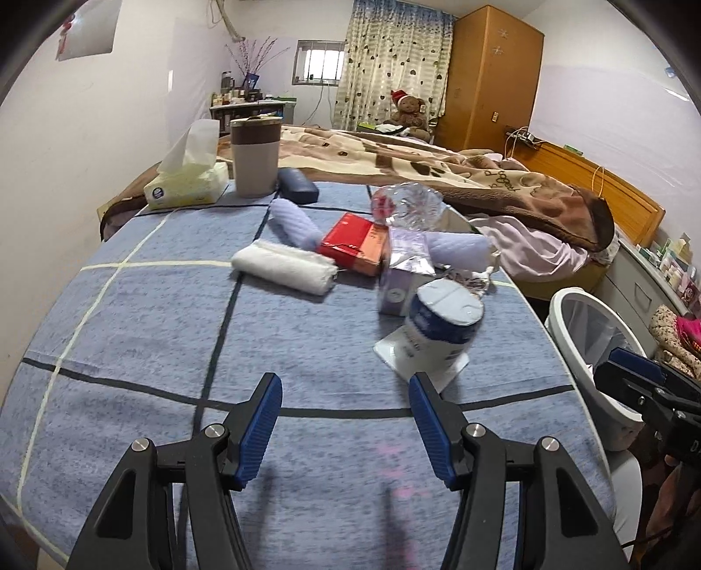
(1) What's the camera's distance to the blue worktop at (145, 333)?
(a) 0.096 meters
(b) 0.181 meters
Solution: (b) 0.181 meters
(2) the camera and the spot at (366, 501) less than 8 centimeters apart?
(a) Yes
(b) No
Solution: (b) No
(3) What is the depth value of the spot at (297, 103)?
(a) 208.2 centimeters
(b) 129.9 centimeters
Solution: (a) 208.2 centimeters
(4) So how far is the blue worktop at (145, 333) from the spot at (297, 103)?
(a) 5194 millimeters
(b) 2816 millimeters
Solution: (b) 2816 millimeters
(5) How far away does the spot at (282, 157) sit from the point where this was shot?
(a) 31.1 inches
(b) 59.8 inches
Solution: (a) 31.1 inches
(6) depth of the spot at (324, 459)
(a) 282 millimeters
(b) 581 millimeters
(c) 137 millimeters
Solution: (c) 137 millimeters
